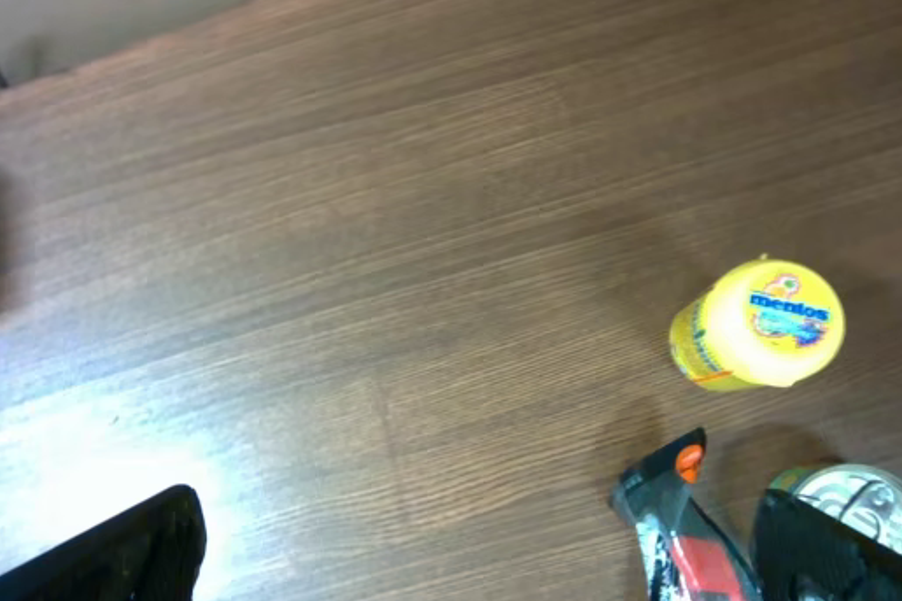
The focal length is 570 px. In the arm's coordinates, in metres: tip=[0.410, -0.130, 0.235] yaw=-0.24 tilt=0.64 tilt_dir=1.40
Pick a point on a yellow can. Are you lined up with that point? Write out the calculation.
Yellow can: at (757, 333)
Spot straight below the gripper: (500, 452)
Error right in the image ≈ 0.112 m
Error up in the image ≈ 0.054 m
Image right, in the arm's axes = (cos(yaw), sin(yaw)) = (cos(-0.24), sin(-0.24)) = (0.971, -0.238)
Image up, in the arm's axes = (-sin(yaw), cos(yaw)) = (0.238, 0.971)
Move = error right × image right + error up × image up = 0.112 × (0.971, -0.238) + 0.054 × (0.238, 0.971) = (0.122, 0.026) m
Target = tip + move = (0.410, -0.130) + (0.122, 0.026) = (0.532, -0.104) m
Length of the move = √(0.122² + 0.026²) = 0.125 m
Lined up (within 0.02 m)? 0.125 ≥ 0.02, so no
